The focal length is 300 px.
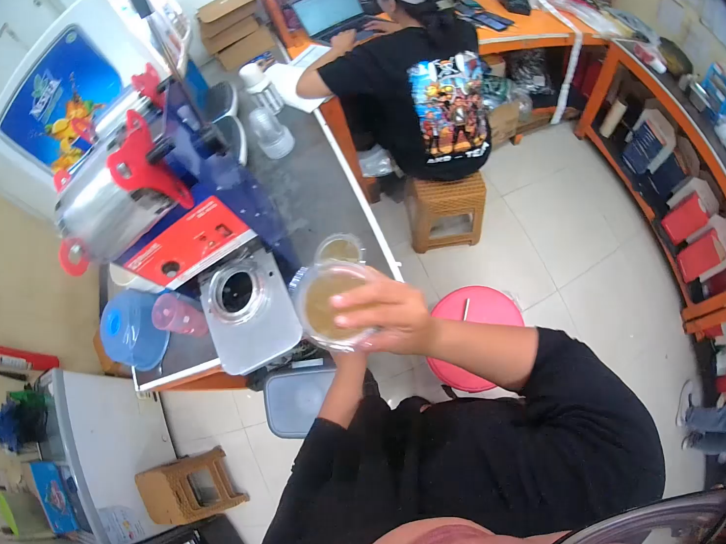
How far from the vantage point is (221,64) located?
3.350 ft

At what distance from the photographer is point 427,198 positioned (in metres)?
1.120

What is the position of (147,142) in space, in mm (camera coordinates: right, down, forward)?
(-262, -161, 276)

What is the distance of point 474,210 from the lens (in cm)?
116.7

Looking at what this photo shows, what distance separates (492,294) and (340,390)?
2.157 feet

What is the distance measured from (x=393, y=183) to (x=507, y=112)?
744mm

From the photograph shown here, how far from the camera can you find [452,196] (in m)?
1.107

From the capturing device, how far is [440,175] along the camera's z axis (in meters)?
1.079

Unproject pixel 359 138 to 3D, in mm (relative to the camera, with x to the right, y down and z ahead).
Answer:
(-11, -646, 1371)

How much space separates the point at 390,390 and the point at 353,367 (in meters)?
0.824

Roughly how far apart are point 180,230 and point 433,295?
3.812 feet

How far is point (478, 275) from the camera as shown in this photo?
140.1 cm

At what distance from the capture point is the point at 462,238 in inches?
53.97

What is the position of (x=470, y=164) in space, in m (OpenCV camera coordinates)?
(0.400, -0.393, 1.018)

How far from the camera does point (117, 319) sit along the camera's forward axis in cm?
57.7

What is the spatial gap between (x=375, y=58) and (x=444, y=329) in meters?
0.804

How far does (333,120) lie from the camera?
3.301 feet

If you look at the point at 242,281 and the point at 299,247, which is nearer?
the point at 242,281

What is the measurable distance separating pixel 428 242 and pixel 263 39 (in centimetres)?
122.9
